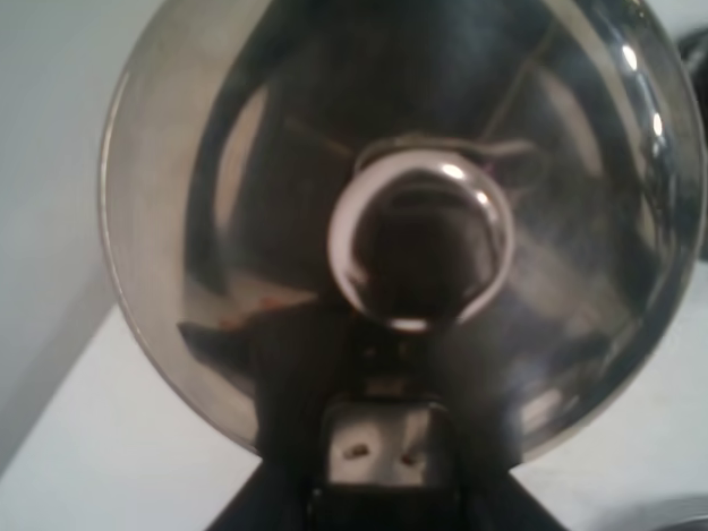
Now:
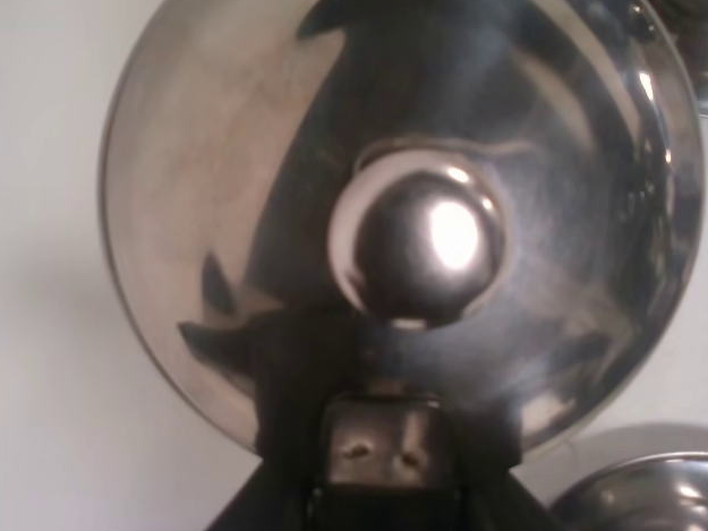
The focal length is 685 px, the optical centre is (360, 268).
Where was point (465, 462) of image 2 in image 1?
on the gripper
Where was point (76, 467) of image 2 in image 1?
hidden
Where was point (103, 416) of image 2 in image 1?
hidden
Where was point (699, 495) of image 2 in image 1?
out of view
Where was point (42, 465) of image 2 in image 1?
hidden
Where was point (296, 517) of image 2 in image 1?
on the gripper
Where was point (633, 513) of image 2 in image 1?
out of view
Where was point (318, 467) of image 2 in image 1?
on the gripper
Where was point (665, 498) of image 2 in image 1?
out of view
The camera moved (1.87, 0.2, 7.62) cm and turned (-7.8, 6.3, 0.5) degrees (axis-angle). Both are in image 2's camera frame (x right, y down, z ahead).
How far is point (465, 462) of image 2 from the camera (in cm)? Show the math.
Match in image 1: it moves with the camera, so can't triangulate
Depth ~ 9.7 cm
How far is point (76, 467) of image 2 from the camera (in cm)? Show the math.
Match in image 1: hidden, so can't triangulate
Depth ~ 20.4 cm
